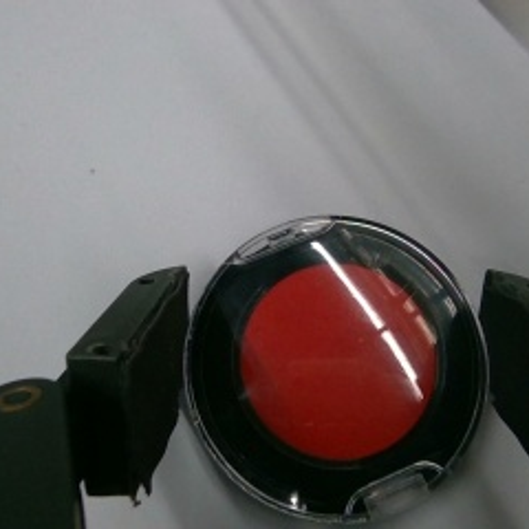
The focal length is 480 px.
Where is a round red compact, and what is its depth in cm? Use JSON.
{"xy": [336, 360], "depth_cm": 8.3}
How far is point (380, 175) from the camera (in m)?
0.12
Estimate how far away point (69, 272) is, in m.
0.11
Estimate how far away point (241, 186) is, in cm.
12.0
